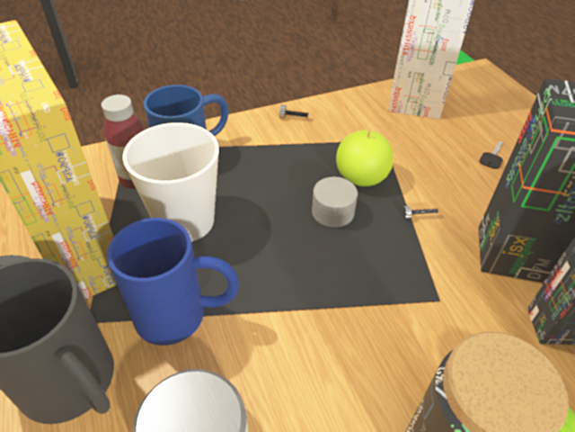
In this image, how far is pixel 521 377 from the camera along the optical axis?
28.4 centimetres

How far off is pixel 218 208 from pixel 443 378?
339mm

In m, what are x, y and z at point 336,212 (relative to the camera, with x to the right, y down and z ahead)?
(0.053, -0.003, 0.532)

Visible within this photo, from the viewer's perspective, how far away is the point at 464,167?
626mm

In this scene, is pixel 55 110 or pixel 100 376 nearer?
pixel 55 110

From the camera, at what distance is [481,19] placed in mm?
2842

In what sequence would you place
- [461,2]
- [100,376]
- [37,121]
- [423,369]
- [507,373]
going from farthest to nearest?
[461,2]
[423,369]
[100,376]
[37,121]
[507,373]

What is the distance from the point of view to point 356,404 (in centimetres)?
41.5

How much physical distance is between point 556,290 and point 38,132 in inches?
17.20

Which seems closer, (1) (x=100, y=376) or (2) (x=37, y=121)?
(2) (x=37, y=121)

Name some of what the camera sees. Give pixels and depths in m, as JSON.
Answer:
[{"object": "mug", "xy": [170, 293], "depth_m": 0.396}, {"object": "box", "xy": [48, 168], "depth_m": 0.370}]

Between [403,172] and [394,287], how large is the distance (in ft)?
0.591

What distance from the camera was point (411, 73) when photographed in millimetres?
657

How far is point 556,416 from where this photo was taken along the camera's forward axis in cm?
26.9

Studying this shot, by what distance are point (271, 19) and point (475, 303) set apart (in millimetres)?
2616

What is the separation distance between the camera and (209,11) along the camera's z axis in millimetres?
2851

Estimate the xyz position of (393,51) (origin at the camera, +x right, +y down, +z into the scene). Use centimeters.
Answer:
(54.9, -85.3, 256.4)

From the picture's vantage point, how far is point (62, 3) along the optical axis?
2.890 m
